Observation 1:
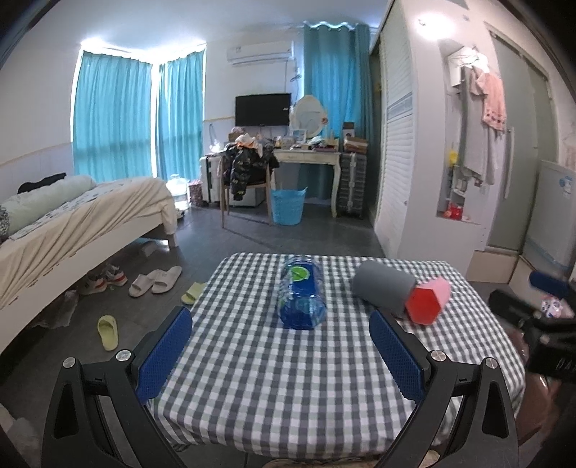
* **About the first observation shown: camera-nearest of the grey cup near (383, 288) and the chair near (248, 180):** The grey cup.
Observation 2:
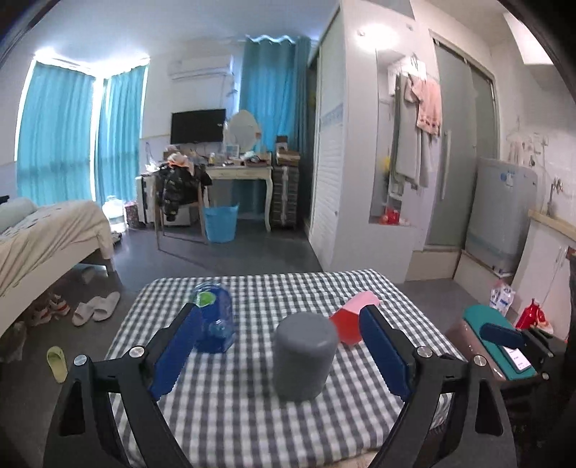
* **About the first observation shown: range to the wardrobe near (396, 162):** 1348 mm.
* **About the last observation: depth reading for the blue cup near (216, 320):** 276 mm.
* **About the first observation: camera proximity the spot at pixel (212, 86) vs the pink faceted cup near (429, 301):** The pink faceted cup near (429, 301).
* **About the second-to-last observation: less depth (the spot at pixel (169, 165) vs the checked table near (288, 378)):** The checked table near (288, 378).
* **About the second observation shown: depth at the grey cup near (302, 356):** 195 mm.
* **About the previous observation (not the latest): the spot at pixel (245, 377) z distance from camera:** 230 mm.
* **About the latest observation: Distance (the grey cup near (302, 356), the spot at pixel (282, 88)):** 2868 mm.
